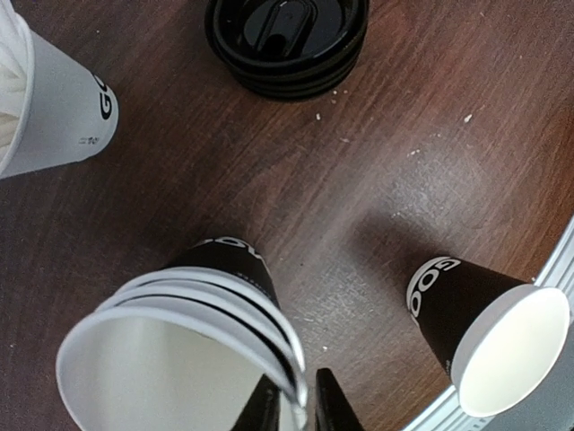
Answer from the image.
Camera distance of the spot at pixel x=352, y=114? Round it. 20 cm
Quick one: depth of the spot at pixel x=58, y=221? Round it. 20 cm
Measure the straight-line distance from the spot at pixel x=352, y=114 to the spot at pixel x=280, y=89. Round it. 7 cm
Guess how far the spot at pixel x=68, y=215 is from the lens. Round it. 20 cm
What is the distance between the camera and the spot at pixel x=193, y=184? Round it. 20 cm
